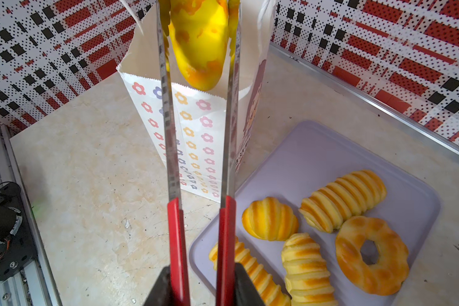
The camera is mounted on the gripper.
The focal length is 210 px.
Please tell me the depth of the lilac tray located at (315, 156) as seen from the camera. The distance between the camera and the lilac tray located at (315, 156) comes out to 420 millimeters.
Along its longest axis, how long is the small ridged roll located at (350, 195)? The longest measurement of the small ridged roll located at (350, 195) is around 142 millimeters.
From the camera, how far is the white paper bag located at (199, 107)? From where the picture was taken, the white paper bag located at (199, 107) is about 189 millimeters away.
